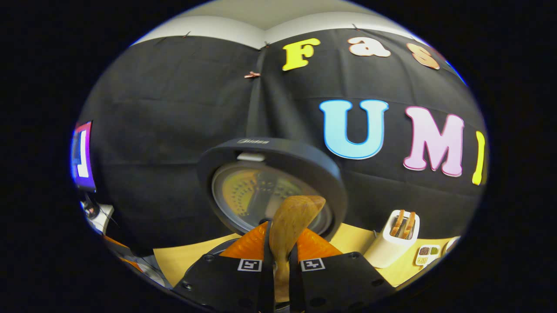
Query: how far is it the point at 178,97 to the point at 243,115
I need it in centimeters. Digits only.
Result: 50.1
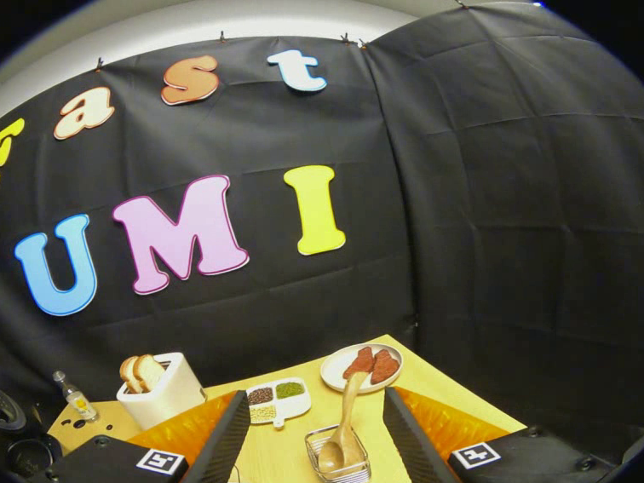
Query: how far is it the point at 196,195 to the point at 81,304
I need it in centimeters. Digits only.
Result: 52.0
